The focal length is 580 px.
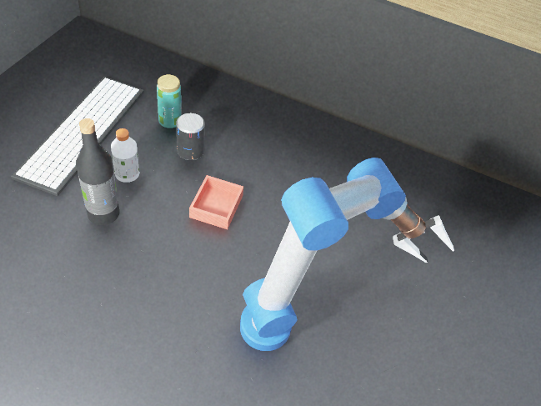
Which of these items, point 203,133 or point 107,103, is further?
point 107,103

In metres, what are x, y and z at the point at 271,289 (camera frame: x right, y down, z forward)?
(0.002, 0.166, 1.110)

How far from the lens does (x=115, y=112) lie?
1616 mm

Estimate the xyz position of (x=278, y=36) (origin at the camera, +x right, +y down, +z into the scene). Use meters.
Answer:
(0.024, -0.475, 1.630)

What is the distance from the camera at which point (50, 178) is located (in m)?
1.443

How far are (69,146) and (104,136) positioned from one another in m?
0.094

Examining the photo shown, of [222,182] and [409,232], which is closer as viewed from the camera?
[409,232]

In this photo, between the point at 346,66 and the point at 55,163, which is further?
the point at 346,66

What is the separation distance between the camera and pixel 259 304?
116.2cm

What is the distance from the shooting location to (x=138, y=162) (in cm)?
153.0

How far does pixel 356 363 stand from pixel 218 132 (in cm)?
74.2

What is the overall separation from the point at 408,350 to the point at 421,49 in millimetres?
750

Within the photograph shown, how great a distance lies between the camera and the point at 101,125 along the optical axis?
157.8cm

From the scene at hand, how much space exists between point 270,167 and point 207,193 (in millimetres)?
198

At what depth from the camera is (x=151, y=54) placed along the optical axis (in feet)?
5.944

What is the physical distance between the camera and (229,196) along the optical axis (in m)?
1.486

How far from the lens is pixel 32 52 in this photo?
1759 mm
